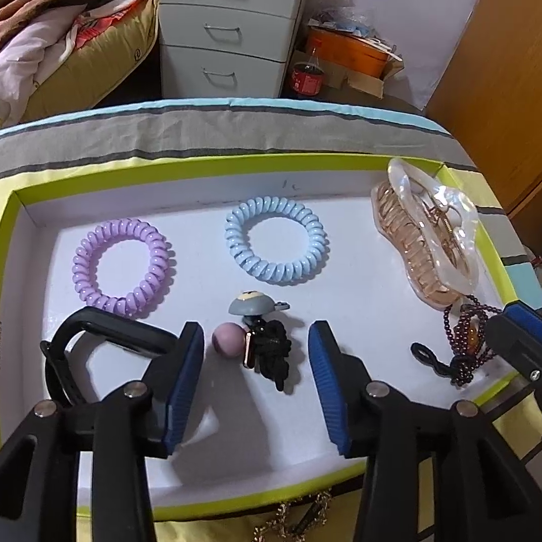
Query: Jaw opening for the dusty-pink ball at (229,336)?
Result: 1.4 cm.
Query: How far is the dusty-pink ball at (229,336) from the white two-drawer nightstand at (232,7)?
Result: 84.2 cm.
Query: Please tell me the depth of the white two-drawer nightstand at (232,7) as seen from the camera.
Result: 63.3 cm.
